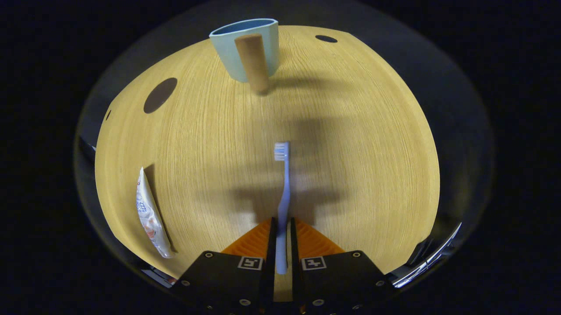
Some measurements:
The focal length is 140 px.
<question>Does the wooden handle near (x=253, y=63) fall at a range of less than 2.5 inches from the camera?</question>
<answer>no</answer>
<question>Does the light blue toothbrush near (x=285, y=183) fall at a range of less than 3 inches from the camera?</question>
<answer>no</answer>
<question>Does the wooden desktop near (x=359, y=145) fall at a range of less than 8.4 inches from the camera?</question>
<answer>yes</answer>
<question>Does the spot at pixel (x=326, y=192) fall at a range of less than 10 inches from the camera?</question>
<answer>yes</answer>
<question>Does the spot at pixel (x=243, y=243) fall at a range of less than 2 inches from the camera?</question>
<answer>no</answer>
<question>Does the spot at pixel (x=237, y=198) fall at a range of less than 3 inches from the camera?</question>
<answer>no</answer>
